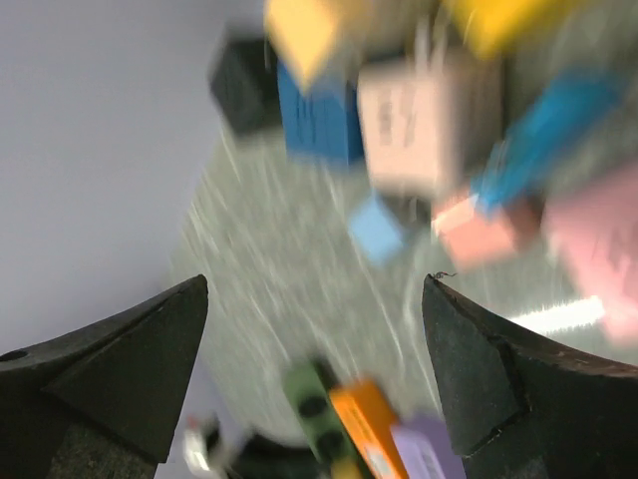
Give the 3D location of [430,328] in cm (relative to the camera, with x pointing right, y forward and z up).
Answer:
(3.6, 13.5, -3.1)

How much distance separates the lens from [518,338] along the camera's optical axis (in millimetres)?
86

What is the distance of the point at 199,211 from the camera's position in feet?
1.89

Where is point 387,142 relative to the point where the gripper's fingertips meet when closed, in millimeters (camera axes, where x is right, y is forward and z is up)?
(36, 51, 67)

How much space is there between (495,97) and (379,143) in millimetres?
62

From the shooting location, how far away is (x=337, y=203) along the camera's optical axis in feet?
1.11

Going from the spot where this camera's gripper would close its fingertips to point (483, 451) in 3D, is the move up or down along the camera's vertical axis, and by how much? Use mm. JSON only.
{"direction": "down", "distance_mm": 30}

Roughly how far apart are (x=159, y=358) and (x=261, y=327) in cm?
47.4

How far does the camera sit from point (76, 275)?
65.4cm

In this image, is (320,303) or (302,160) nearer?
(302,160)

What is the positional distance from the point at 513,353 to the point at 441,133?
0.405ft

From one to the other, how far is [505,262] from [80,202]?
1.456ft

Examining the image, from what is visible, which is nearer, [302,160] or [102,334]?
[102,334]

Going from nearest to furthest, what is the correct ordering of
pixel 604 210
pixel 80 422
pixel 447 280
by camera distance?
pixel 80 422
pixel 604 210
pixel 447 280

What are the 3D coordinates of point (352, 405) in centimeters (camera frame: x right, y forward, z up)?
(2.5, 39.0, -16.8)

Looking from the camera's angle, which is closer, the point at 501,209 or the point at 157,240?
the point at 501,209

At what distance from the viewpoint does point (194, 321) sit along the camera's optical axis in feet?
0.44

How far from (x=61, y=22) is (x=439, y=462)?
417mm

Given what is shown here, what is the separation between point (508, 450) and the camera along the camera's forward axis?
76mm

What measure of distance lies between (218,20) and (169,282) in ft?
2.19

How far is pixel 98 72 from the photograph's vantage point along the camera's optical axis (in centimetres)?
29.1

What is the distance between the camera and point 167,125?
0.40 meters

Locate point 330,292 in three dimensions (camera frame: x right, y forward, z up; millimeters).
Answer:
(4, 400, -56)

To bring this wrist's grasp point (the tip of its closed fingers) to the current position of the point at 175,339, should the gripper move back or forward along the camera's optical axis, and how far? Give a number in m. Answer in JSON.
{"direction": "back", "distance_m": 0.030}

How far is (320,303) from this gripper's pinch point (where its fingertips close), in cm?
27.8

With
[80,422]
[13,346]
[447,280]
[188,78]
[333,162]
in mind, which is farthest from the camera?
[13,346]

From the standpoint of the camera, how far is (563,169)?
0.648 feet
